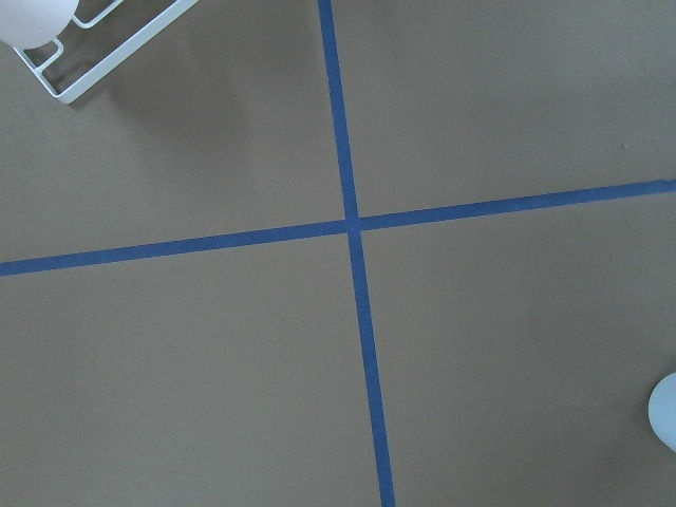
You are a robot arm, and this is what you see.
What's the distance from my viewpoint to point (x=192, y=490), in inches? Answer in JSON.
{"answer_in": 14.1}
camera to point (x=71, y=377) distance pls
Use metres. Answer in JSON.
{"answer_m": 0.364}
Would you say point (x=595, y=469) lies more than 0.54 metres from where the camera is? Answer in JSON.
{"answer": false}
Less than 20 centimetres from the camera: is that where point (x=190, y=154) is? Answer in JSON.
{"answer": false}
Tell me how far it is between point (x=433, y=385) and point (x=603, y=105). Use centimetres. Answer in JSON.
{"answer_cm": 24.3}
